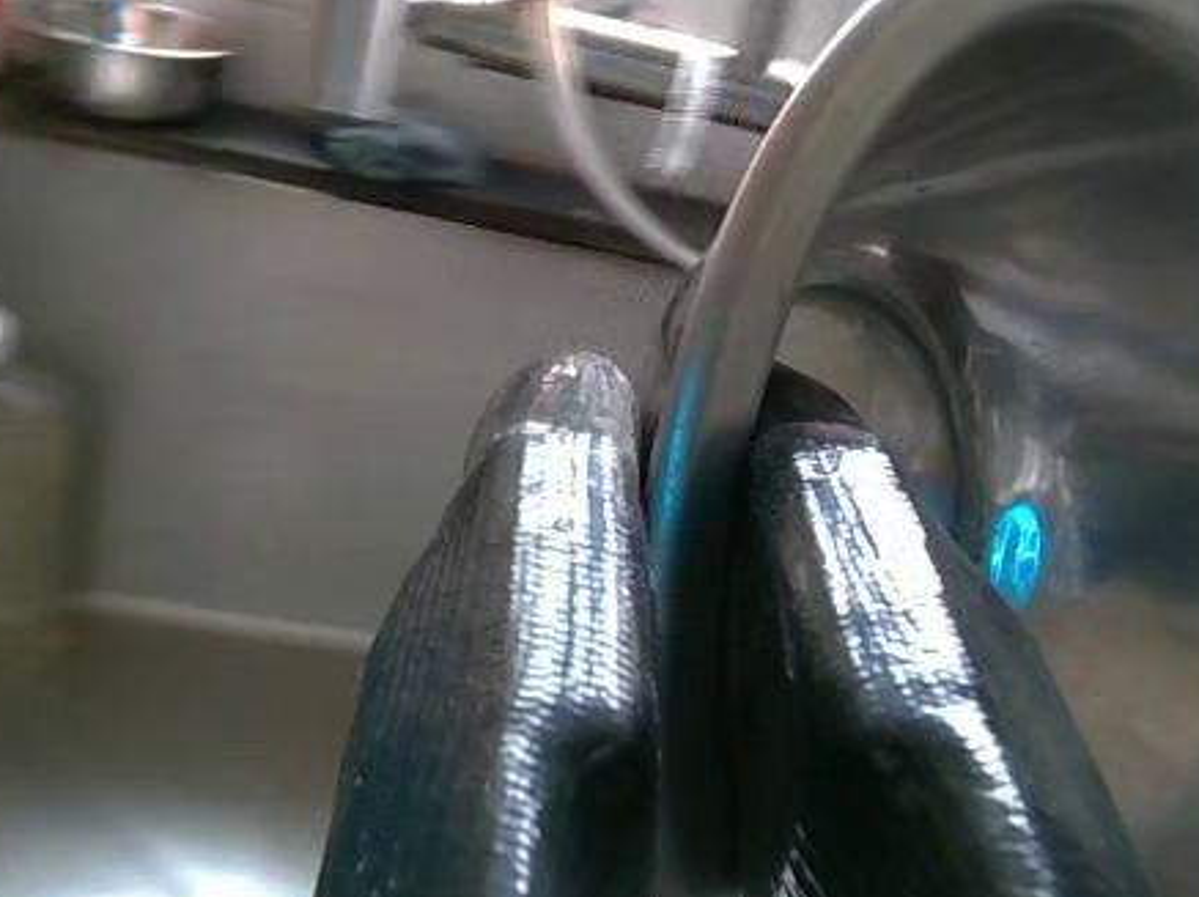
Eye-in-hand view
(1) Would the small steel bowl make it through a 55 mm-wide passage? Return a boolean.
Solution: False
